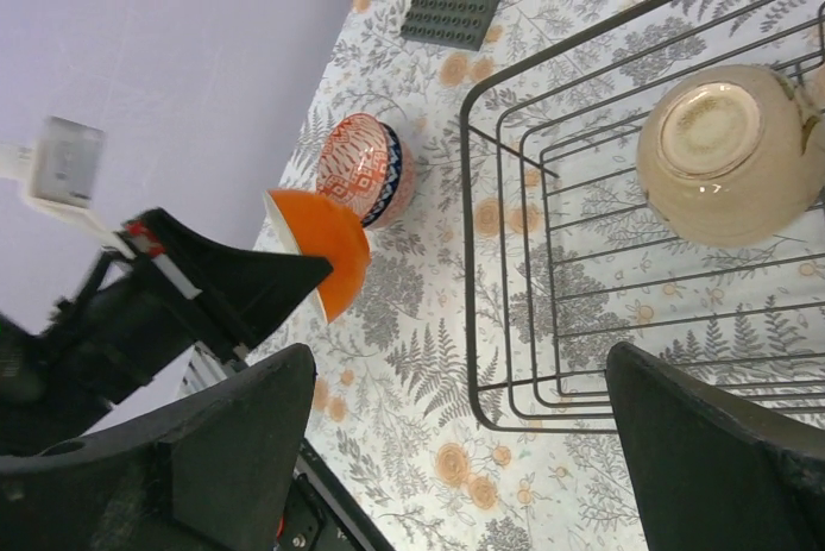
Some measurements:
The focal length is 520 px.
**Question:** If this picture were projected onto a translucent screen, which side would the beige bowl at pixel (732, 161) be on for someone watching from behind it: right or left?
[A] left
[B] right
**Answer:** A

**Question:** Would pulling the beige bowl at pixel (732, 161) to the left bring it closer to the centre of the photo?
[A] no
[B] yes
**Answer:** B

